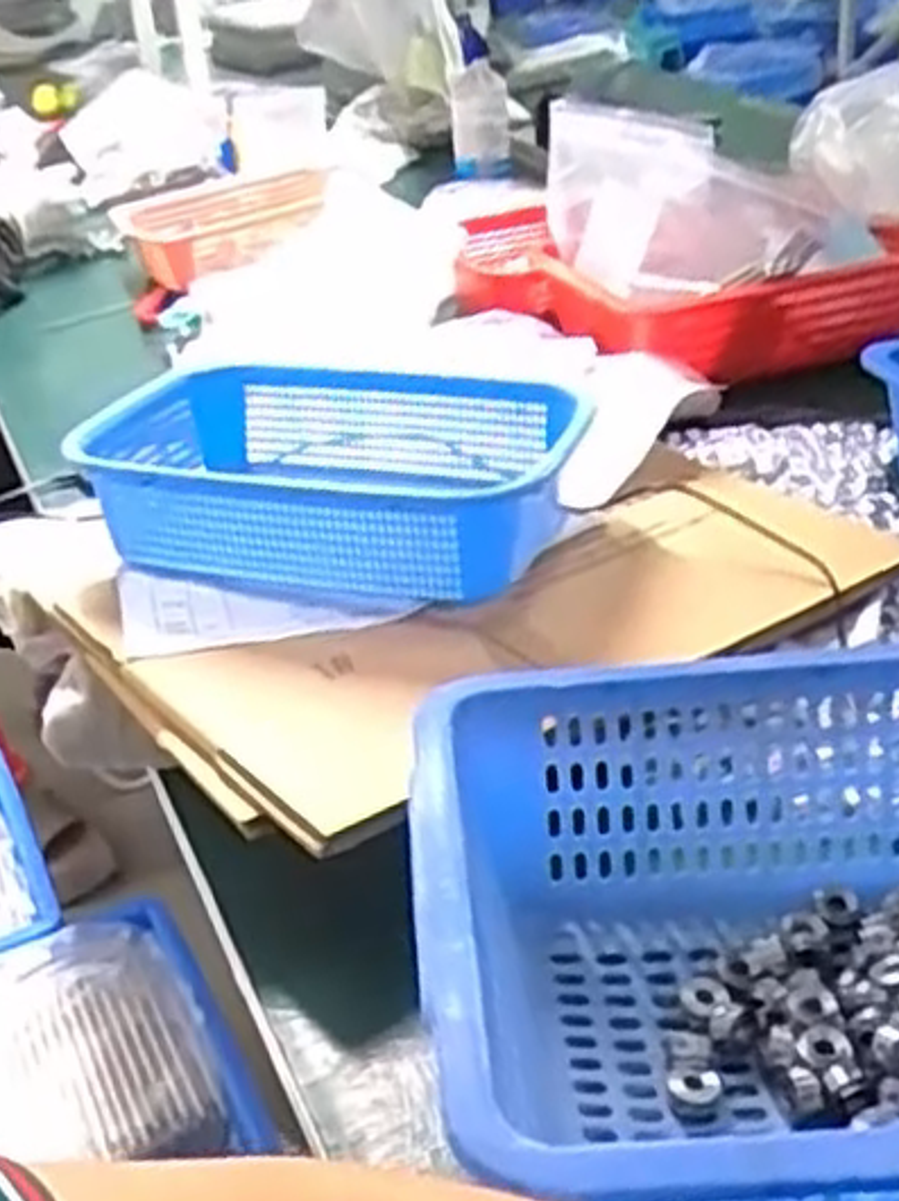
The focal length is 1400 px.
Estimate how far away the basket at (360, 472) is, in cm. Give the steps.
Edges: (64, 455), (557, 482)
Actual size ≈ 30.3 cm
Size in the image = √((557 - 64)² + (482 - 455)²) = 494 px
Depth = focal length · actual size / size in the image = 1400 · 30.3 / 494 = 85.9 cm
